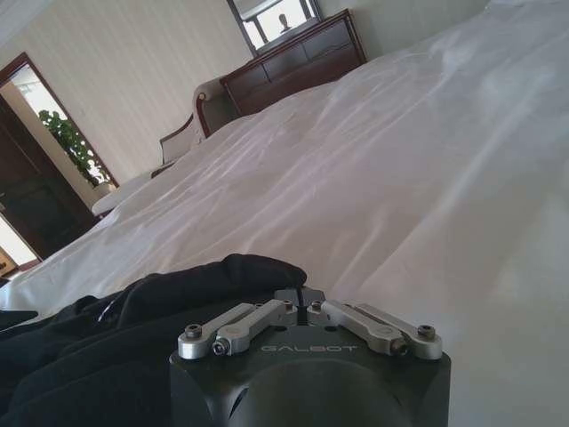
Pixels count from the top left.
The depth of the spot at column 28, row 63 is 3.80 m.
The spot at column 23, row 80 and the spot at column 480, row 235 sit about 5.25 m from each other.
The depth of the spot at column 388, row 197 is 0.33 m.
